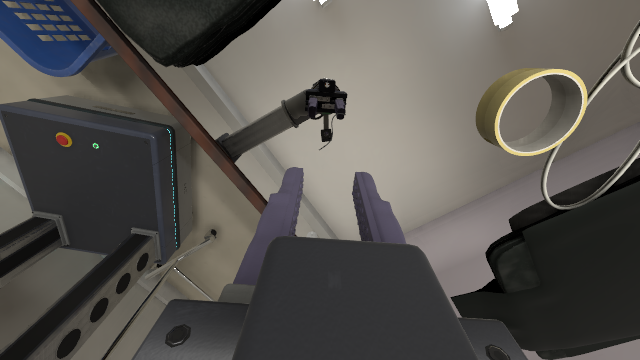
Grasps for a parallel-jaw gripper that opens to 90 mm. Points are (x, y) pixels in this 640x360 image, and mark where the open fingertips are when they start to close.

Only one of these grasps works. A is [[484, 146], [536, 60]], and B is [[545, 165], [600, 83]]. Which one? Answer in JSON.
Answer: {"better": "A", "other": "slips"}

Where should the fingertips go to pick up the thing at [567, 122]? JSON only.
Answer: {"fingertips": [[544, 89], [562, 57]]}

